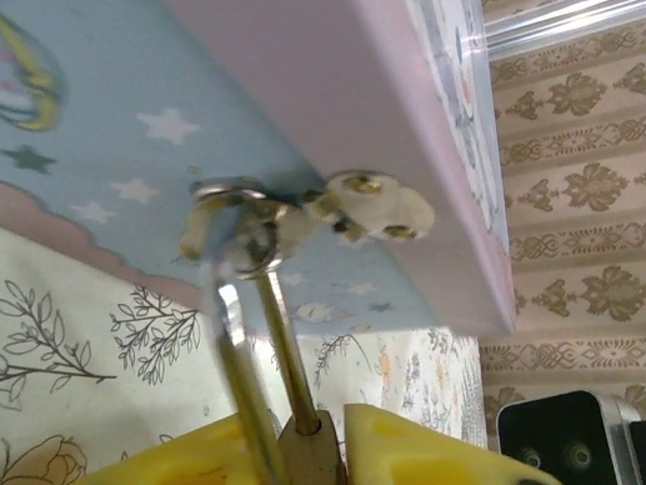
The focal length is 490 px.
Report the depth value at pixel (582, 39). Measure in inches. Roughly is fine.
about 28 inches

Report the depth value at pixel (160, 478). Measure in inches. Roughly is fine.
about 3 inches

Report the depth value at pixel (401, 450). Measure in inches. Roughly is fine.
about 3 inches

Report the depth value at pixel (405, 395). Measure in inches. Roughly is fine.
about 11 inches

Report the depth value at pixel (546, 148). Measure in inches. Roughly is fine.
about 27 inches

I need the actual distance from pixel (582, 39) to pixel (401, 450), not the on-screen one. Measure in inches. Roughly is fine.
about 31 inches

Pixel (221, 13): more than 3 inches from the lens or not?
no

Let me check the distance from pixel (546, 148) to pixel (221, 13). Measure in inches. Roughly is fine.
about 29 inches

